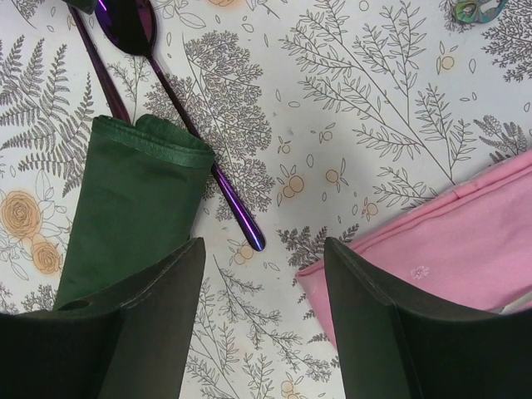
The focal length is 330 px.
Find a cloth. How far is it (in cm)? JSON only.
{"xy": [460, 247], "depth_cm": 19.5}
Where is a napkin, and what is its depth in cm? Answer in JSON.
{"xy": [146, 168], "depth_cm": 20.6}
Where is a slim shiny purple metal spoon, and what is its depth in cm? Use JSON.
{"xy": [128, 21], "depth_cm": 22.0}
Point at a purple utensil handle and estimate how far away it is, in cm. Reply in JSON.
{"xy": [119, 111], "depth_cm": 23.8}
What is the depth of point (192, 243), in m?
0.133
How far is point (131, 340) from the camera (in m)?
0.071
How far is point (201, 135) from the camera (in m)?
0.230
